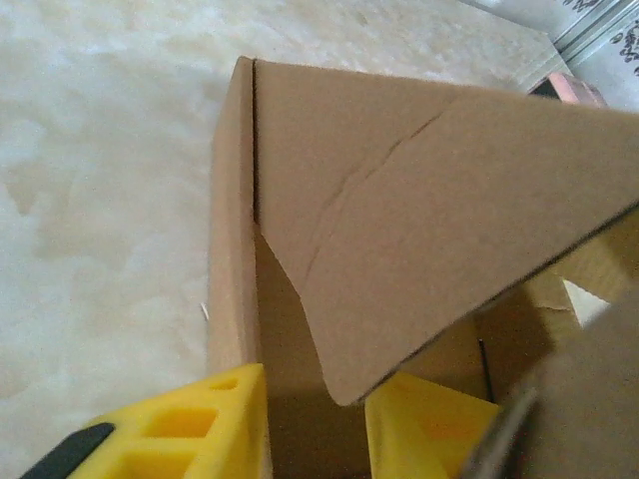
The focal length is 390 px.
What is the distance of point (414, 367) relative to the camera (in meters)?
0.187

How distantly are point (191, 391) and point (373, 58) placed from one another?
0.929 ft

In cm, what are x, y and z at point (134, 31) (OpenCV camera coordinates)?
(-9.0, -10.7, 19.6)

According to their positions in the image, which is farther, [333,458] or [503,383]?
[503,383]

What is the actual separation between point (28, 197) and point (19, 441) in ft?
0.266

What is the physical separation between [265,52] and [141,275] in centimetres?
16.1

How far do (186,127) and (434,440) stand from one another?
0.171m

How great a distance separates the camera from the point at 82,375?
12.5cm

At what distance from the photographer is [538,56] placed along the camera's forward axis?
481 millimetres

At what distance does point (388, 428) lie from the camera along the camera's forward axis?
0.069m

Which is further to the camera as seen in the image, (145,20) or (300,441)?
(145,20)

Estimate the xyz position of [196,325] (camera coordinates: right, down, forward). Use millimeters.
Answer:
(-44, 31, 148)

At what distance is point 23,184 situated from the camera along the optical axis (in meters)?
0.141

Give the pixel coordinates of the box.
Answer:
[419,189]

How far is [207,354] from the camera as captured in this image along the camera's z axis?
0.145 metres

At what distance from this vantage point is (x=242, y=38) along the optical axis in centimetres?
23.2

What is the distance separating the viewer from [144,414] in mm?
67

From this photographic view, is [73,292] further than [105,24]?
No
